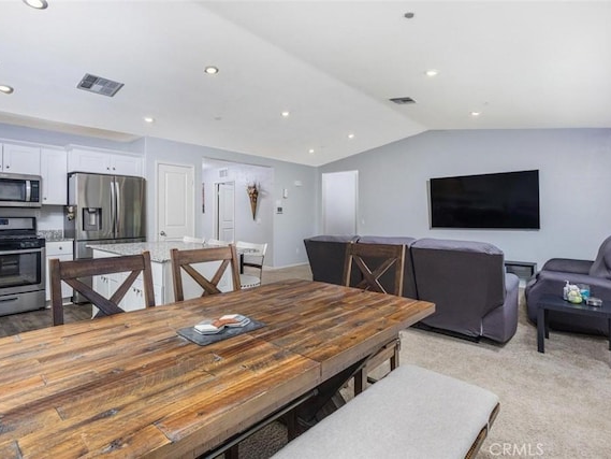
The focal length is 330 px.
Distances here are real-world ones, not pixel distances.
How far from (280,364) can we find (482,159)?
6182 mm

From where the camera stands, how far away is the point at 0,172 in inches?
157

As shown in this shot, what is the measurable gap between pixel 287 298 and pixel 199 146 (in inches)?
191

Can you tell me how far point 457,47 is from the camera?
2872mm

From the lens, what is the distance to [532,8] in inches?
87.6

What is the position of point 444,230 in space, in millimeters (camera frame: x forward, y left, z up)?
(6500, -2649, -21)

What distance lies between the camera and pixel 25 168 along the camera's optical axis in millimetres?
4227

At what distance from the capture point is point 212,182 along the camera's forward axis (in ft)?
28.6

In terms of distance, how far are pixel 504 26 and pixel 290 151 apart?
474 cm

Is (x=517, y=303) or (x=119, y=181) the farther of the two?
(x=119, y=181)

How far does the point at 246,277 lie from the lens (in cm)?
362

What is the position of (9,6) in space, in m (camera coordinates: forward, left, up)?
(2.42, 2.20, 1.65)

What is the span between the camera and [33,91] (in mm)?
3640

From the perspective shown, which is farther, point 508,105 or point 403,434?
point 508,105

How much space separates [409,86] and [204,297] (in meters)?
3.44

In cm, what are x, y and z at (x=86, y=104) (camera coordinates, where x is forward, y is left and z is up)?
(407, 271, 154)

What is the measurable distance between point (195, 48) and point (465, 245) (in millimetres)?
3043

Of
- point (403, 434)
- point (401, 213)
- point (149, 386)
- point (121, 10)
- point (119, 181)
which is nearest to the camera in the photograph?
point (149, 386)

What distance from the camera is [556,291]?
3.33 metres

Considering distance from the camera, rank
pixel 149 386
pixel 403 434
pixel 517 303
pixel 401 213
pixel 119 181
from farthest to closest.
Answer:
pixel 401 213, pixel 119 181, pixel 517 303, pixel 403 434, pixel 149 386

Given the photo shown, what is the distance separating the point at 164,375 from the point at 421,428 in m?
0.83

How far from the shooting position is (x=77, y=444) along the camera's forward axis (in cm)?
65

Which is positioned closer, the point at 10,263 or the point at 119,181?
the point at 10,263
